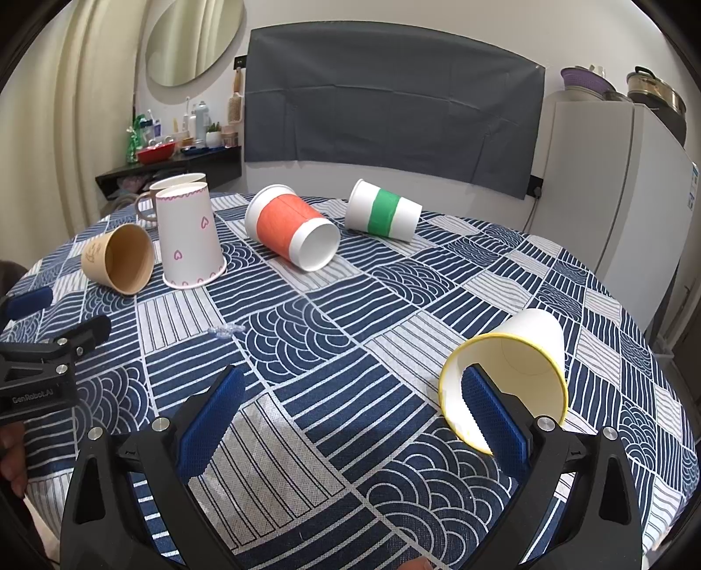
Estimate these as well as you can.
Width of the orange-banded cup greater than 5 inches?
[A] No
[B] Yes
A

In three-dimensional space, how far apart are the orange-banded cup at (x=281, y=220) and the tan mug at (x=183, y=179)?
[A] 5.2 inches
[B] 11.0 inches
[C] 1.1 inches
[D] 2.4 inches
B

